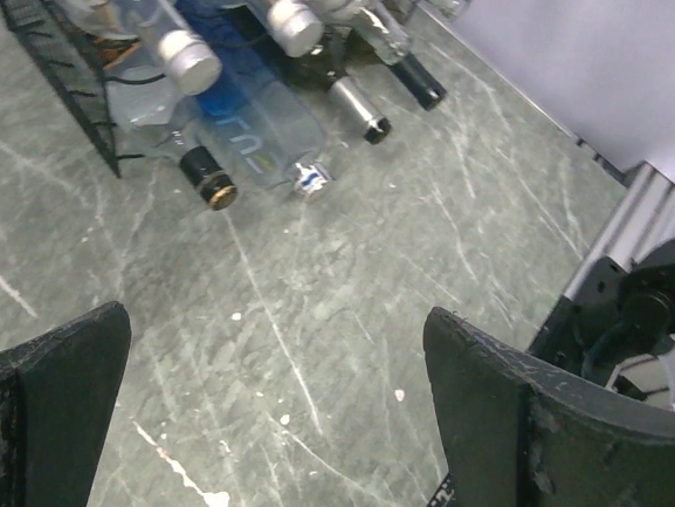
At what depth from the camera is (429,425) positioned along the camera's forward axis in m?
0.451

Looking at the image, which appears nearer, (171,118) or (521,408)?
(521,408)

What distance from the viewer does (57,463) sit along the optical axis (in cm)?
9.8

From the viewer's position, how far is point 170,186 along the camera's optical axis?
1.507 feet

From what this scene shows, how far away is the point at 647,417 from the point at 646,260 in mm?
443

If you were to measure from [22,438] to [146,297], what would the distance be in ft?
1.128

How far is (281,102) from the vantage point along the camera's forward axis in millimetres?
449

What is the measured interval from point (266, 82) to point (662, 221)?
52.8 centimetres

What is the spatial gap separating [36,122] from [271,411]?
13.18 inches

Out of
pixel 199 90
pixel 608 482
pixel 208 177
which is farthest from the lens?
pixel 208 177

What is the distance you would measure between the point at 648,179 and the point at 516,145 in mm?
196

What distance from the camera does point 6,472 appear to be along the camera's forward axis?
0.260 feet

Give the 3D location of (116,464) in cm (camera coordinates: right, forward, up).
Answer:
(-16.2, 35.7, -15.5)

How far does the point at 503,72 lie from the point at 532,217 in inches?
10.13

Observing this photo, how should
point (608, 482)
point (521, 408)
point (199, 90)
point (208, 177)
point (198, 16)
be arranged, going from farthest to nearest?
point (198, 16) > point (208, 177) > point (199, 90) > point (521, 408) > point (608, 482)

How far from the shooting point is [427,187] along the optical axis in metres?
0.560

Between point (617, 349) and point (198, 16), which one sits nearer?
point (198, 16)

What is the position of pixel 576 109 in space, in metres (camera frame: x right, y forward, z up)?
(0.322, 0.709, 0.195)

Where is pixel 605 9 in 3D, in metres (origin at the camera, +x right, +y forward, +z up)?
(0.312, 0.612, 0.285)

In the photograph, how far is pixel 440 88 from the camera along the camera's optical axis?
0.542m

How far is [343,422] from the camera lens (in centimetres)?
42.7

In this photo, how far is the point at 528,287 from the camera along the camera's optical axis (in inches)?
21.66

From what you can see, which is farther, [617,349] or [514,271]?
[514,271]
